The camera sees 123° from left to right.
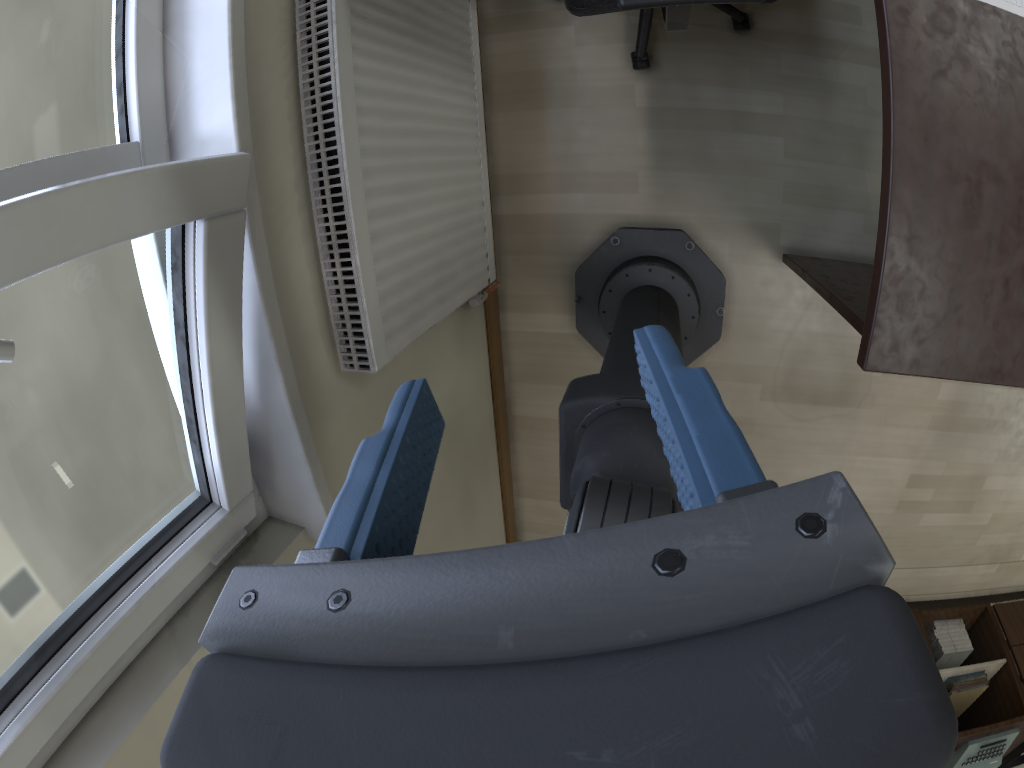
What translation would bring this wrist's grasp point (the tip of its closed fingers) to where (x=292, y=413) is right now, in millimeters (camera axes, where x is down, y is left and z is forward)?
(42, 309, 454)

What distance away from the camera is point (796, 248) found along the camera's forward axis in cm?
118.4

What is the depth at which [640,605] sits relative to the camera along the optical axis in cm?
5.4

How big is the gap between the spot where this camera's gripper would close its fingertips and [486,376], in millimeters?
1378

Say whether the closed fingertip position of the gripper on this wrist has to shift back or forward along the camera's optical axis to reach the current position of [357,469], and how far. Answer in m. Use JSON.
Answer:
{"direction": "back", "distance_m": 0.035}

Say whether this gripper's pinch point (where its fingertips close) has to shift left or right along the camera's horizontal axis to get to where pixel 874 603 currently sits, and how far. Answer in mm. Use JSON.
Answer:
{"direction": "right", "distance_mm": 36}

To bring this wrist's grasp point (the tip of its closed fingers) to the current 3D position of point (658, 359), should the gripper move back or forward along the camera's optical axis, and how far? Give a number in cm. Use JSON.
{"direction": "back", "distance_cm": 3.0}

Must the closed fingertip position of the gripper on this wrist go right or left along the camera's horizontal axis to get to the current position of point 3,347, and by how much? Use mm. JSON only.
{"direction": "left", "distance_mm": 342}

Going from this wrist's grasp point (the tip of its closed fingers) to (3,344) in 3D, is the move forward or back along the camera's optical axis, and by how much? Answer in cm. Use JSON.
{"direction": "forward", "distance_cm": 3.1}

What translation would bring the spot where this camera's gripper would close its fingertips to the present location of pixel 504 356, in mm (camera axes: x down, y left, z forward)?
(-92, 33, 1473)

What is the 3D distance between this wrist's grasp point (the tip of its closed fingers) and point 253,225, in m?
0.510

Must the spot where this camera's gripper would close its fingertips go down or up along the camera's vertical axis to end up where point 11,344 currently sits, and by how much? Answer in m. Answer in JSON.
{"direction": "up", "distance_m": 0.025}

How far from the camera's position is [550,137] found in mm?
1263

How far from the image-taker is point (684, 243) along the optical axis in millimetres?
1247

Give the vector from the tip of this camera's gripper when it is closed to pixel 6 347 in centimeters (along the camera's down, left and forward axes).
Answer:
(-2.3, 34.2, 3.3)

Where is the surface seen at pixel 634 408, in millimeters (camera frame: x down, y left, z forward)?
(33, -164, 623)

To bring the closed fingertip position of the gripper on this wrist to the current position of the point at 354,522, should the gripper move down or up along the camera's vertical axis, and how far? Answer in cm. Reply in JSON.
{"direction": "down", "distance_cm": 3.3}
